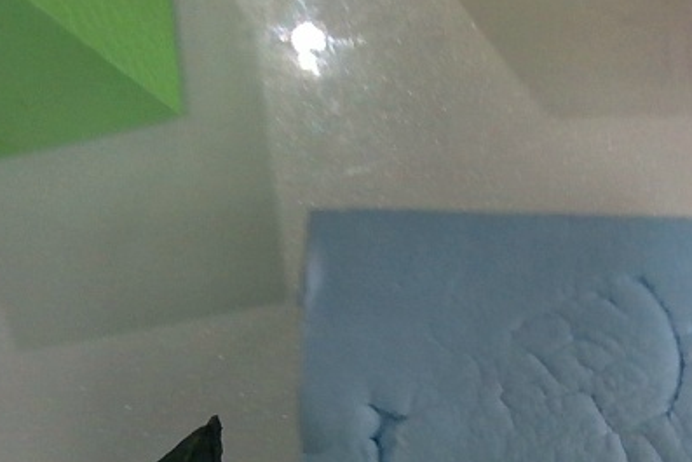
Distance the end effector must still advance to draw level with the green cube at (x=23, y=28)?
4.3cm
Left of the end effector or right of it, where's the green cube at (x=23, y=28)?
Left
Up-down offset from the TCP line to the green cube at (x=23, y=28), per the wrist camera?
4.9cm up
